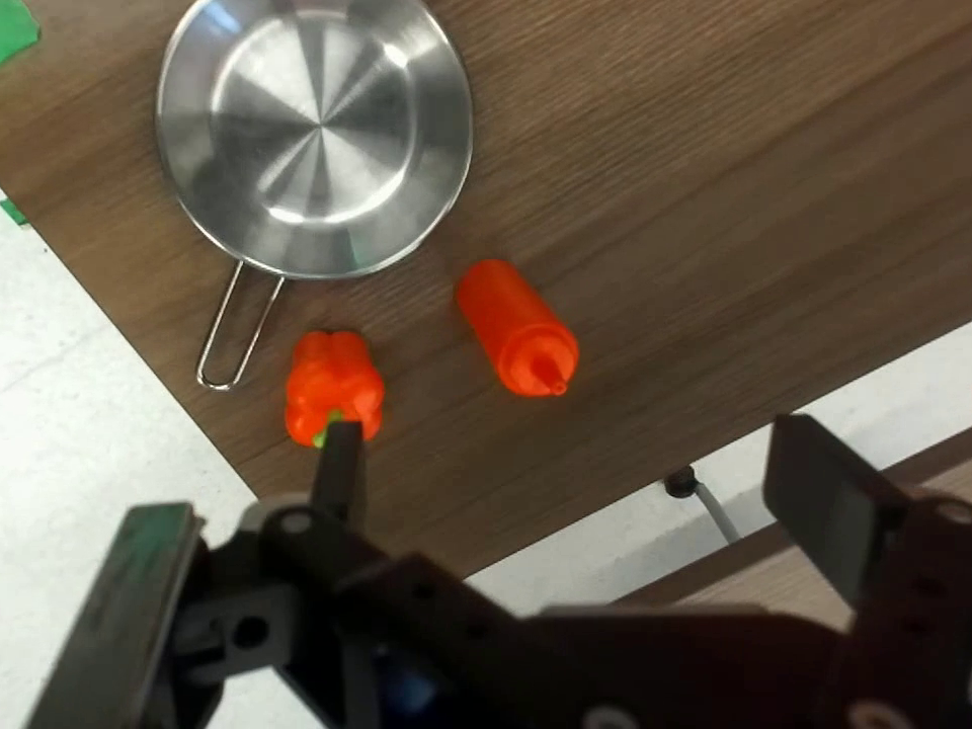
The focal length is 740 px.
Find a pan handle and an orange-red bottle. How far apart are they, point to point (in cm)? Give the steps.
Pan handle: at (214, 386), depth ~ 37.6 cm
Orange-red bottle: at (529, 342), depth ~ 31.6 cm
Difference across the image ~ 15.3 cm
Depth difference = 37.6 - 31.6 = 6.0 cm
Straight-line distance = sqrt(difference across the image**2 + depth difference**2) = sqrt(15.3**2 + 6.0**2) = 16.4 cm
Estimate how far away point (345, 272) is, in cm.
35.4
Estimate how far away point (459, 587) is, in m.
0.092
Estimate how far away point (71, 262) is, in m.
0.360
